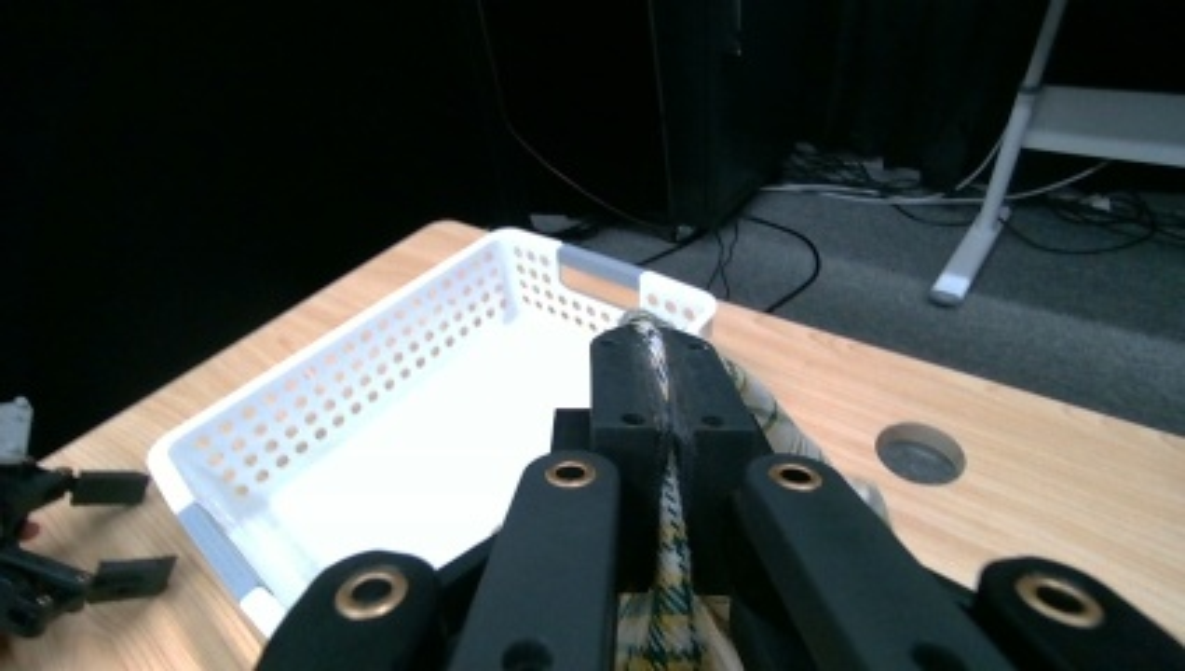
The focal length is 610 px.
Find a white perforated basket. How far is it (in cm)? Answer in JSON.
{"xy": [364, 454], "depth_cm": 43.3}
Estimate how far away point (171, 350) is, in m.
1.273
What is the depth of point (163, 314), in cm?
123.4
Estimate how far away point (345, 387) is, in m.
0.431
